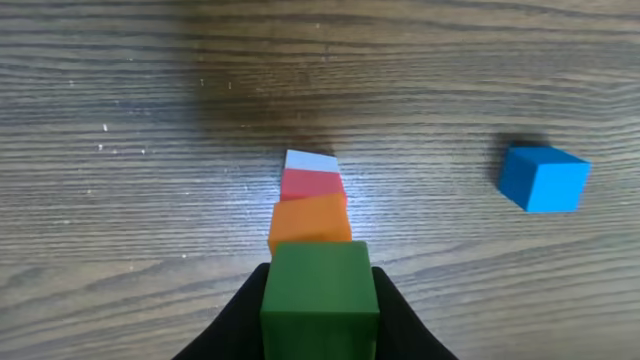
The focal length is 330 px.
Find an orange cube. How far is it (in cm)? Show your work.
Pixel: (310, 219)
Edge pixels: (270, 229), (347, 215)
Size in the image = sqrt((347 - 270)**2 + (229 - 215)**2) = 78 px
Actual size ~ 2.6 cm
Distance = focal length * actual size / size in the image = 330 * 2.6 / 78 = 11.0 cm
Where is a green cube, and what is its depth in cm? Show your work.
Pixel: (318, 311)
Edge pixels: (263, 301), (376, 301)
Size in the image = 376 - 263 = 113 px
Actual size ~ 2.5 cm
Distance = focal length * actual size / size in the image = 330 * 2.5 / 113 = 7.3 cm
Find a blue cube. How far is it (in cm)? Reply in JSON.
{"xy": [545, 174], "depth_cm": 15.4}
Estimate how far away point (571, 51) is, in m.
0.158
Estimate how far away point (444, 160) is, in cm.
17.6
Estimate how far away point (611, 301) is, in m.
0.223
